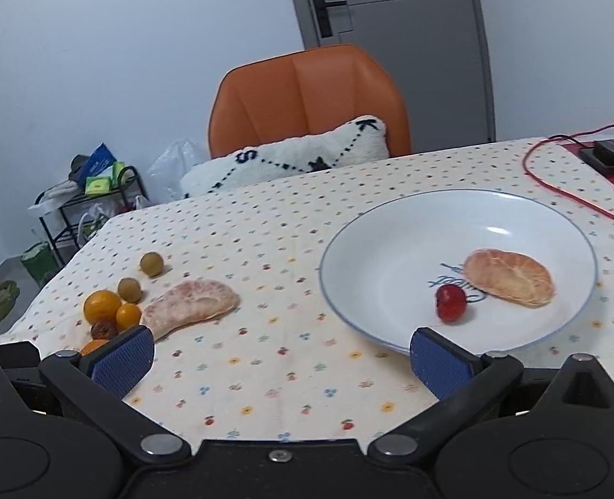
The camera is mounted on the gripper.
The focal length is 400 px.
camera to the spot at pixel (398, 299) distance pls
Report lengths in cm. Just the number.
30.2

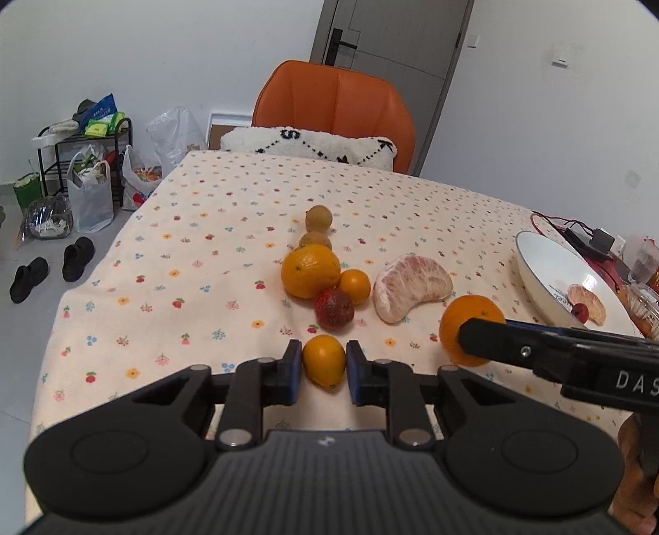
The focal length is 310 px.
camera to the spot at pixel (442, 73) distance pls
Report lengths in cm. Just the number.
154.1

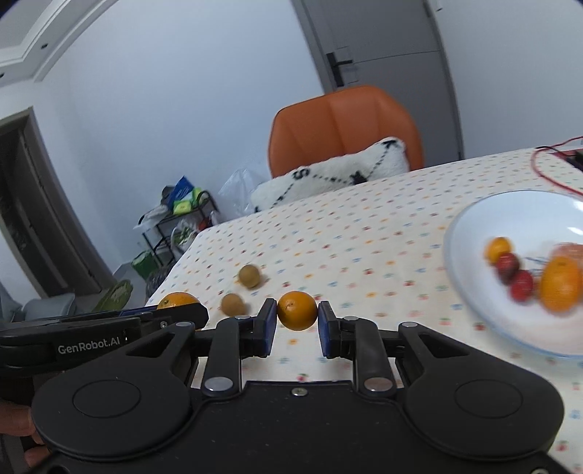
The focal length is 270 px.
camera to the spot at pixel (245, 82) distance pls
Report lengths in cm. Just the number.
155.6

